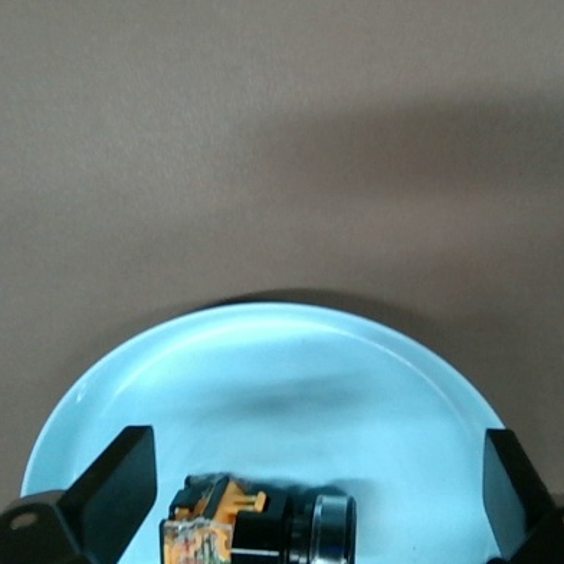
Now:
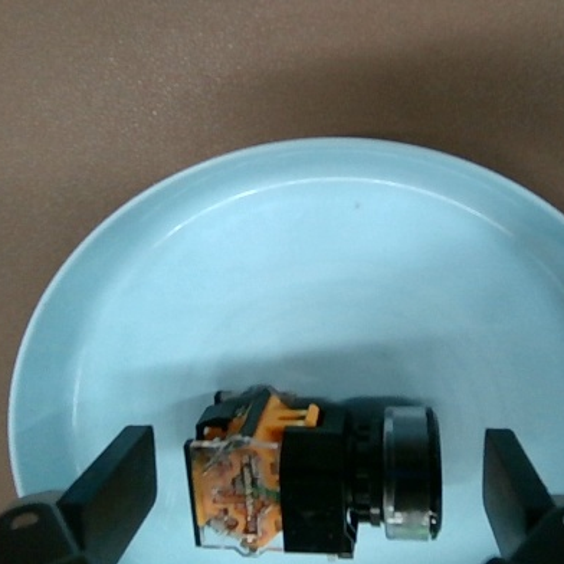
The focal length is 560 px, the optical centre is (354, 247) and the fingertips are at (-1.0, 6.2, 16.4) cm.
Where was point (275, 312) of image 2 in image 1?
[236, 417]
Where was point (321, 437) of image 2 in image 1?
[265, 522]
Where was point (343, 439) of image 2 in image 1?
[282, 522]
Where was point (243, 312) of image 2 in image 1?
[212, 416]
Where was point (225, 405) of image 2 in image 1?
[192, 489]
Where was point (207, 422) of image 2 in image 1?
[178, 504]
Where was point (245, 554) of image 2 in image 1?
out of view
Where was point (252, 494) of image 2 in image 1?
[209, 563]
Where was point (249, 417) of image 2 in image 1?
[211, 501]
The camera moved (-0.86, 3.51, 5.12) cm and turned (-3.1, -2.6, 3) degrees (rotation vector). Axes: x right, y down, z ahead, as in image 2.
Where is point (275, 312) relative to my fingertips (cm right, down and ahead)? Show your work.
Same point in image 1: (236, 417)
Lens distortion: small
Corrected for the turn = (236, 417) rotated by (3.1, 2.6, -3) degrees = (272, 388)
Parallax in y = 388 - 312 = 76 px
Pixels from centre = 388 - 247 = 141 px
Depth = (focal length × move down - pixels from centre × move ahead) / parallax = (560 × 3.51 - 141 × 5.12) / 76 = (1965.6 - 721.92) / 76 = 1243.68 / 76 = 16.4 cm
Right of the camera = (x - centre x) × depth / focal length = (275 - 354) × 16.4 / 560 = -2.3 cm
Down from the camera = (y - centre y) × depth / focal length = (312 - 247) × 16.4 / 560 = 1.9 cm
From the fingertips = (right, down, depth) - fingertips = (-2.3, 1.9, 16.4) - (-1.0, 6.2, 16.4) = (-1.3, -4.3, 0.0) cm
Between the fingers? no
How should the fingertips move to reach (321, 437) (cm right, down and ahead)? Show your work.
Same point in image 1: (265, 522)
Lens distortion: small
Corrected for the turn = (265, 522) rotated by (3.1, 2.6, -3) degrees = (306, 487)
Parallax in y = 487 - 437 = 50 px
Pixels from centre = 487 - 247 = 240 px
Depth = (focal length × move down - pixels from centre × move ahead) / parallax = (560 × 3.51 - 240 × 5.12) / 50 = (1965.6 - 1228.8) / 50 = 736.8 / 50 = 14.7 cm
Right of the camera = (x - centre x) × depth / focal length = (321 - 354) × 14.7 / 560 = -0.9 cm
Down from the camera = (y - centre y) × depth / focal length = (437 - 247) × 14.7 / 560 = 5.0 cm
From the fingertips = (right, down, depth) - fingertips = (-0.9, 5.0, 14.7) - (-1.0, 6.2, 16.4) = (0.1, -1.2, -1.7) cm
Between the fingers? maybe
